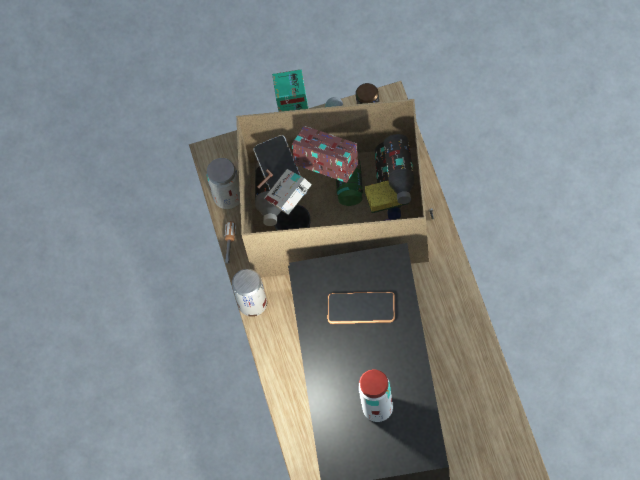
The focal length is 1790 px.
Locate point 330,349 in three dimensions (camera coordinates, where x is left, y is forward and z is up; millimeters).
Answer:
(-22, 3803, -232)

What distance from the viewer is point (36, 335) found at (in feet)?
16.729

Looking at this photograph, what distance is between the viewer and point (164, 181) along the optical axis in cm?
528.1

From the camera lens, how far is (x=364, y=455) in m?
3.694

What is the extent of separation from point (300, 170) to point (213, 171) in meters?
0.235

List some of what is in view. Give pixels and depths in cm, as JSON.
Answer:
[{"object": "box", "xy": [325, 153], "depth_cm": 393.6}, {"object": "screwdriver", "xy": [229, 238], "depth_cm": 410.5}]

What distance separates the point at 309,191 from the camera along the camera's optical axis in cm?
416.0

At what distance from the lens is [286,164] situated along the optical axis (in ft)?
13.192

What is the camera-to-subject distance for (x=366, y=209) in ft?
13.539

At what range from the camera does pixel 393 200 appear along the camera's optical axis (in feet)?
13.082

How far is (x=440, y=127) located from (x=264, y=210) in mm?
1387

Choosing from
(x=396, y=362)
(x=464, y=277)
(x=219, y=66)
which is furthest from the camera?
(x=219, y=66)

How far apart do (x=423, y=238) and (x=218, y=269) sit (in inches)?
51.34

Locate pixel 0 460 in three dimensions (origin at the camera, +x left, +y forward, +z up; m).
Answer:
(0.881, 4.943, -0.608)

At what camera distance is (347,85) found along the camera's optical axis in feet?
17.622

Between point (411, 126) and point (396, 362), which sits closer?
point (396, 362)

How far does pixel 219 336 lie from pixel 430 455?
4.822 ft

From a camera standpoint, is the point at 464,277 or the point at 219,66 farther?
the point at 219,66
